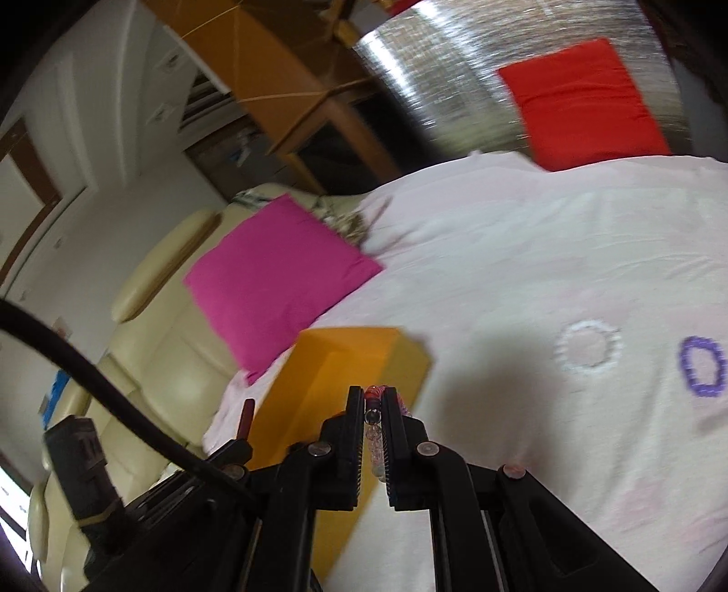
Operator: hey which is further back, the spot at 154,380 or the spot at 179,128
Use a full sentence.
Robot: Of the spot at 154,380 and the spot at 179,128, the one with the larger depth is the spot at 179,128.
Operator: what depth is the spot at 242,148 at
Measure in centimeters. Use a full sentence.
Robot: From where the picture was taken, the spot at 242,148 is about 339.3 centimeters away.
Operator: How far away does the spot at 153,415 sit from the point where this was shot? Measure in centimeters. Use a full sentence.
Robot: The z-distance from the camera to the spot at 153,415 is 64.1 centimeters.
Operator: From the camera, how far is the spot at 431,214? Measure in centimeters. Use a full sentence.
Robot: The spot at 431,214 has a depth from the camera of 55.4 centimeters.
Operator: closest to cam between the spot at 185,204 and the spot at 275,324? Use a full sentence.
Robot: Of the two, the spot at 185,204 and the spot at 275,324, the one nearest the camera is the spot at 275,324.
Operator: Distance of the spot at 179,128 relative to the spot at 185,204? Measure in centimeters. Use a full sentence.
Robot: The segment joining the spot at 185,204 and the spot at 179,128 has a length of 121.8 centimeters.
